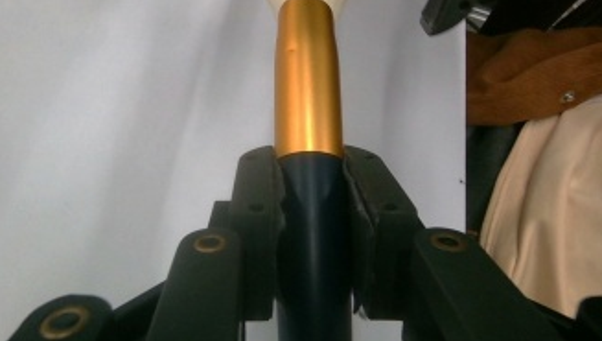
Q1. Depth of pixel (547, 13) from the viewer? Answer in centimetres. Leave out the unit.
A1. 41.6

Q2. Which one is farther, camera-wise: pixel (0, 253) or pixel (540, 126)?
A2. pixel (540, 126)

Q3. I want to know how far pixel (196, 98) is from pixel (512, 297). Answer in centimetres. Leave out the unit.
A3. 15.3

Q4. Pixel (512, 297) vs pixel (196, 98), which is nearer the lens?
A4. pixel (512, 297)

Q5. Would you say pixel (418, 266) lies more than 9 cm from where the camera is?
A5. no

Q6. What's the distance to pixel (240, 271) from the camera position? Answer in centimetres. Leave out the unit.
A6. 5.9

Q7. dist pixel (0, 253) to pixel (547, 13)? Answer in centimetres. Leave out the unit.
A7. 49.1

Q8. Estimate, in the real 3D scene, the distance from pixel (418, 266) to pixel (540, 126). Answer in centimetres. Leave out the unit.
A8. 28.2

